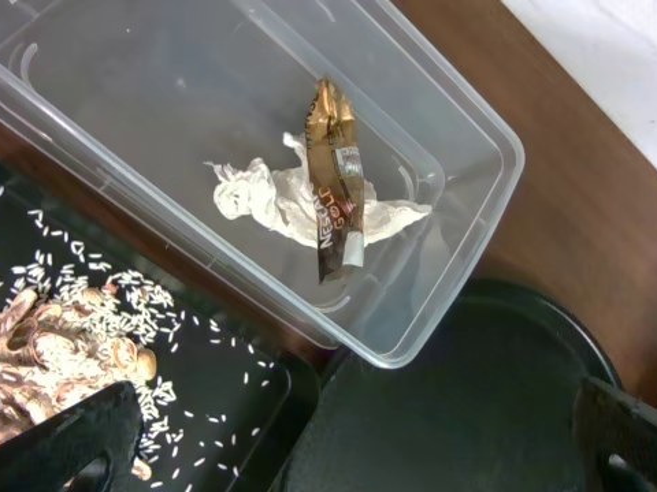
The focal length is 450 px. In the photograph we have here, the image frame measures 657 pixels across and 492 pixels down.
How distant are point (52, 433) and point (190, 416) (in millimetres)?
248

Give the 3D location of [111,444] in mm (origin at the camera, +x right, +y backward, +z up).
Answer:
(-41, -87, -38)

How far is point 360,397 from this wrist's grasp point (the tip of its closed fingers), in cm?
26.2

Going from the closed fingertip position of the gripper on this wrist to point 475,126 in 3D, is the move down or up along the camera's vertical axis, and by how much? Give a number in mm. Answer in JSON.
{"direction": "up", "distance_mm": 119}

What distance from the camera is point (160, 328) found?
0.302 m

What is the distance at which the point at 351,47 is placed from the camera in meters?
0.331

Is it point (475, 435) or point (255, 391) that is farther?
point (475, 435)

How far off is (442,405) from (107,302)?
26.6 centimetres

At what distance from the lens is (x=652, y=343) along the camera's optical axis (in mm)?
465

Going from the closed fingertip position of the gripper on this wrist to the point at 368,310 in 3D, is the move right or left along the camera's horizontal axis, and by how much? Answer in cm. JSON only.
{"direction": "right", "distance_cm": 2.6}

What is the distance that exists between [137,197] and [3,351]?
116mm

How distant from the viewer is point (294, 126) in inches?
13.91

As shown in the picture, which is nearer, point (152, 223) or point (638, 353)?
point (152, 223)

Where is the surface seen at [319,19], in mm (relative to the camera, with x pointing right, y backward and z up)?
(-6, -328, 167)

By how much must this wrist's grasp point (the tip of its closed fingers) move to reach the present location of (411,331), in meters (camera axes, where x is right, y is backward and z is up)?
(0.043, -0.163, -0.016)

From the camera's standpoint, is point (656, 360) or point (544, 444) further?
point (656, 360)

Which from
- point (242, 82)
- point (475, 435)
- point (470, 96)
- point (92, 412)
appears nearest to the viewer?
point (92, 412)

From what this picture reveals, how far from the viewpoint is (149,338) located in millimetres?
299

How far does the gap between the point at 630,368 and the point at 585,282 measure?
10.8 cm

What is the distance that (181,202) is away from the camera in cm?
31.5

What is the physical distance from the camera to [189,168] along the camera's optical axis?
0.321 meters

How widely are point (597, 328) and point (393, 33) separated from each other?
359 mm

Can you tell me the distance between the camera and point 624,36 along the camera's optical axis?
0.414m

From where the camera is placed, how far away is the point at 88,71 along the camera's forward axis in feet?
1.011

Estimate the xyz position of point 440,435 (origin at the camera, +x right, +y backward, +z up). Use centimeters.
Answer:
(9.3, -36.1, -15.7)

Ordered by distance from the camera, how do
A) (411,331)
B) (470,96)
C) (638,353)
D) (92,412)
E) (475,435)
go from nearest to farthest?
(92,412), (411,331), (470,96), (475,435), (638,353)

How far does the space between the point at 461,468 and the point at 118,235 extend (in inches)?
12.68
